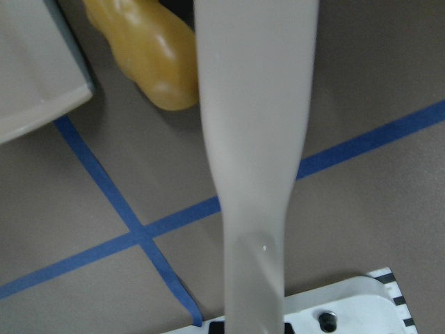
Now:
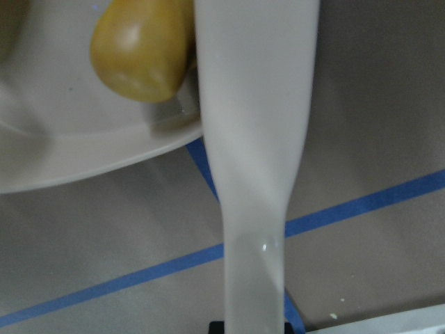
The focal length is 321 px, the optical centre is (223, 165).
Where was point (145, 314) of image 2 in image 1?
[54, 311]
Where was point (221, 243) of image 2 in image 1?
[115, 238]
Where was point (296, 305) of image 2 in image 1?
[192, 294]
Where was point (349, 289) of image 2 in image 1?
hidden
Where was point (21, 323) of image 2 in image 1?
out of view
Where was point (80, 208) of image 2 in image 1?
out of view
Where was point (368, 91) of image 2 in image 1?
hidden
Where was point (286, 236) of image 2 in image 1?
[173, 227]
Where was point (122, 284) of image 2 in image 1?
[27, 282]
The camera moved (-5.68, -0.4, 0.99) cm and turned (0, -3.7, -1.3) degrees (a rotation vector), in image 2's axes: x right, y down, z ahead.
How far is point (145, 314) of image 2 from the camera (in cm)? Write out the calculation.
Match in image 1: (54, 311)
Lens distortion: small
Corrected for the turn = (54, 311) rotated by (0, 3.7, 1.3) degrees = (77, 303)
Disparity in x = 77 - 145 = -68 px
Pixels from centre = 77 - 223 = -146 px
Depth = (focal length · move right - pixels from centre · move ahead) / disparity = (321 · (-5.68) - (-146) · 0.99) / (-68) = (-1823.28 - (-144.54)) / (-68) = -1678.74 / (-68) = 24.7 cm
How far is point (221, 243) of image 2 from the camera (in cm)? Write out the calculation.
Match in image 1: (115, 238)
Lens distortion: small
Corrected for the turn = (115, 238) rotated by (0, 3.7, 1.3) degrees = (136, 234)
Disparity in x = 136 - 221 = -85 px
Pixels from centre = 136 - 223 = -87 px
Depth = (focal length · move right - pixels from centre · move ahead) / disparity = (321 · (-5.68) - (-87) · 0.99) / (-85) = (-1823.28 - (-86.13)) / (-85) = -1737.15 / (-85) = 20.4 cm
